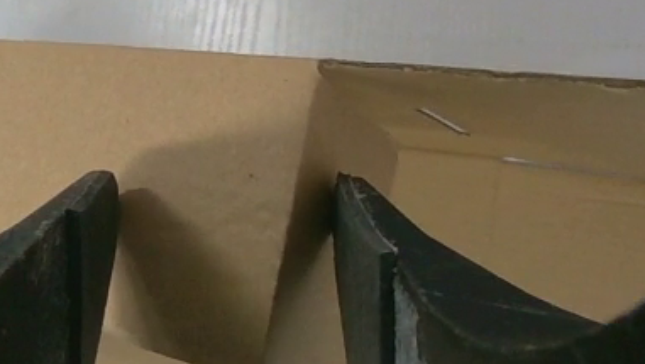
<question>Based on this photo, what's the distance between the surface at (271, 219) and the surface at (615, 75)? Give it in centimetres.</question>
<answer>19.9</answer>
<question>Let me check the distance from the surface at (44, 53) to the surface at (136, 259). Give it in centimetres.</question>
<answer>5.6</answer>
<question>Which one is less deep in the scene, the surface at (271, 219) or the surface at (391, 226)?</question>
<answer>surface at (391, 226)</answer>
<question>closer one? the surface at (270, 124) / the surface at (44, 53)</question>
<answer>surface at (270, 124)</answer>
<question>Depth estimate for the surface at (161, 92), please. Give it in centimetres.</question>
<answer>15.0</answer>
<question>From this vantage point, how far off is the surface at (136, 259)? Give it in centimetres.</question>
<answer>14.5</answer>
